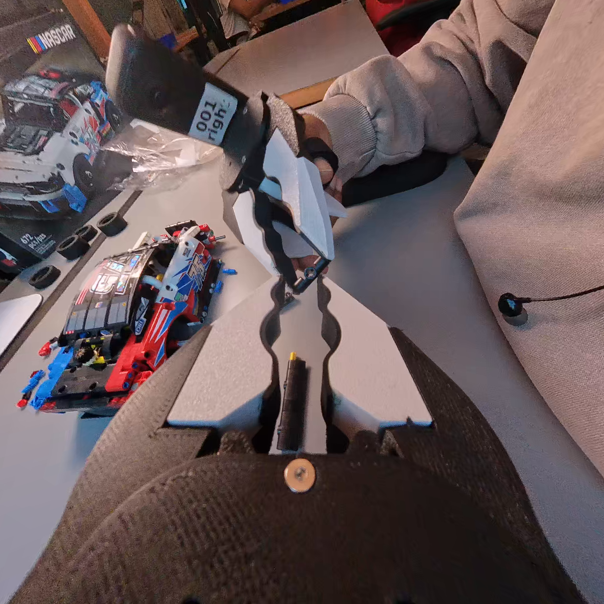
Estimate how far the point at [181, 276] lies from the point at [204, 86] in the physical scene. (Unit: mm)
roughly 162 mm
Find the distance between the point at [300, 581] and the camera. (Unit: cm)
roughly 3.8 cm
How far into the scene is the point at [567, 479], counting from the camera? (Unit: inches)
roughly 5.1 in
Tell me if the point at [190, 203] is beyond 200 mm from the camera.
yep
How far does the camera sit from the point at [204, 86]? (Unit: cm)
roughly 17.8 cm
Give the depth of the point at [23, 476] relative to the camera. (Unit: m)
roughly 0.221 m
